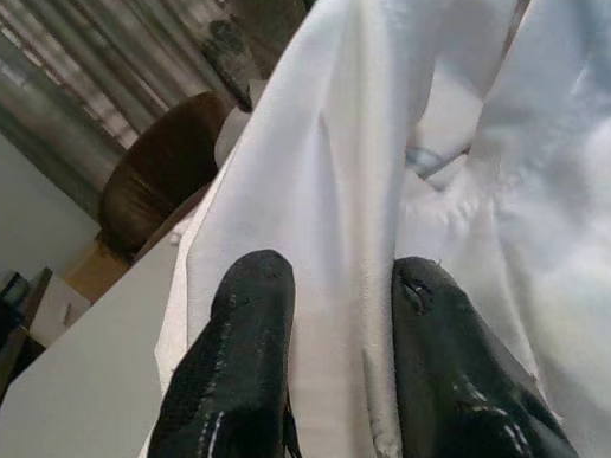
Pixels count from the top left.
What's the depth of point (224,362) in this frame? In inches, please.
approx. 2.5in
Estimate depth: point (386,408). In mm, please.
approx. 80mm
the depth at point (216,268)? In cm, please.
approx. 12.0cm
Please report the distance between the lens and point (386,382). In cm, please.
approx. 8.1cm
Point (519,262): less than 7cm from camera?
no
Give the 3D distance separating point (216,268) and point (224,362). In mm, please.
approx. 58mm
